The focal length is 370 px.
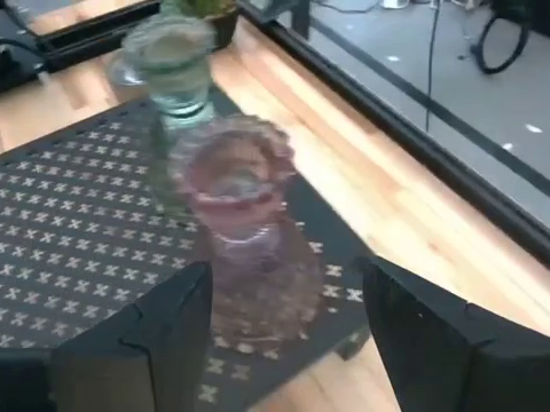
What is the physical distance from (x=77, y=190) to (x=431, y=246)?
0.302m

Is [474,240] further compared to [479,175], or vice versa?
[479,175]

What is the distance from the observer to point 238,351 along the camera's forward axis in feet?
0.546

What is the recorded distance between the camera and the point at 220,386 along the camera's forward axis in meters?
0.159

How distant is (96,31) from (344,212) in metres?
0.475

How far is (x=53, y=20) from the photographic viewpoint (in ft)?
1.962

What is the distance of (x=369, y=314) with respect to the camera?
0.101 metres

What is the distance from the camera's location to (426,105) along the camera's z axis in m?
1.725

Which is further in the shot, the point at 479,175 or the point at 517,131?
the point at 517,131

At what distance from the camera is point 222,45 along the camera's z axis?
534 mm

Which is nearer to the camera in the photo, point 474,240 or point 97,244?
point 97,244

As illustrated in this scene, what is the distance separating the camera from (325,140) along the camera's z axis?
43.4 cm

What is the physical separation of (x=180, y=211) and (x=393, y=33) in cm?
220.0

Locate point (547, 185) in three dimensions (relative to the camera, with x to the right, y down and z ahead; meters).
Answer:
(1.035, -0.076, 1.456)

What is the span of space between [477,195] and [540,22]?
2.200 m

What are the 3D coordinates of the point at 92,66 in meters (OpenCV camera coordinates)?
(-0.264, -0.201, 0.522)

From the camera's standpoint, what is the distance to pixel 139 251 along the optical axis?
0.654 ft
